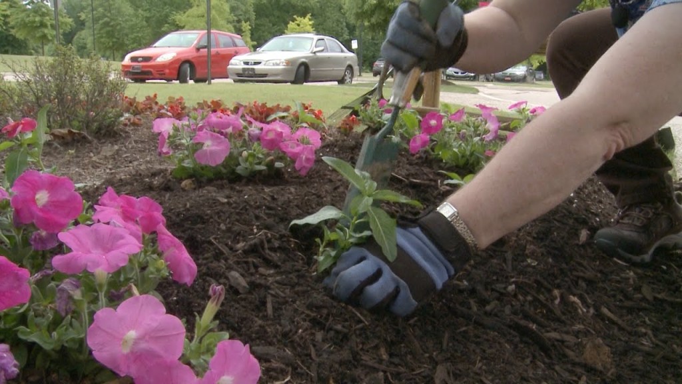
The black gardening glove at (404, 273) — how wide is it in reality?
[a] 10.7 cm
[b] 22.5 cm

a

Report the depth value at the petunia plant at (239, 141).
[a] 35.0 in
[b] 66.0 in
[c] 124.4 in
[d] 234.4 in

b

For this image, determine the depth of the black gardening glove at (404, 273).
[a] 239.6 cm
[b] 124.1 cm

b

